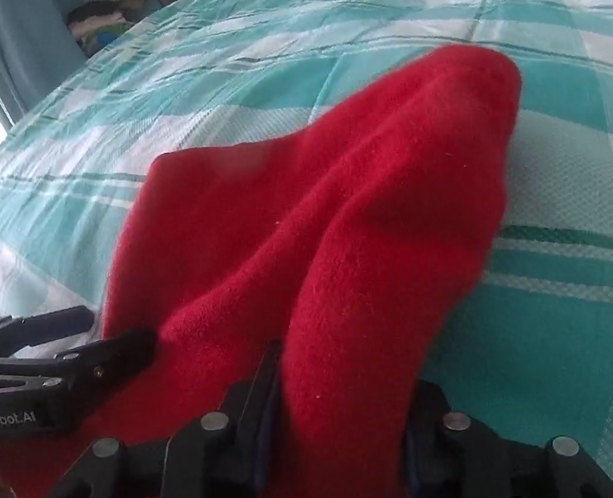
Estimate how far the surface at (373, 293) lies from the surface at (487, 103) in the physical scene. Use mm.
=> About 84 mm apart.
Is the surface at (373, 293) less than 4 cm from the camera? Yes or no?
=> No
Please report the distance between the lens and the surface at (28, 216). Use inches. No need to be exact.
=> It's about 13 in away.
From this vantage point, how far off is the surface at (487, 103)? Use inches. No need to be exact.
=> 5 in, roughly.
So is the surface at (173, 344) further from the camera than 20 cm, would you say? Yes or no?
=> No
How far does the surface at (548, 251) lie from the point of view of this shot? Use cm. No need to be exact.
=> The surface at (548, 251) sits about 12 cm away.
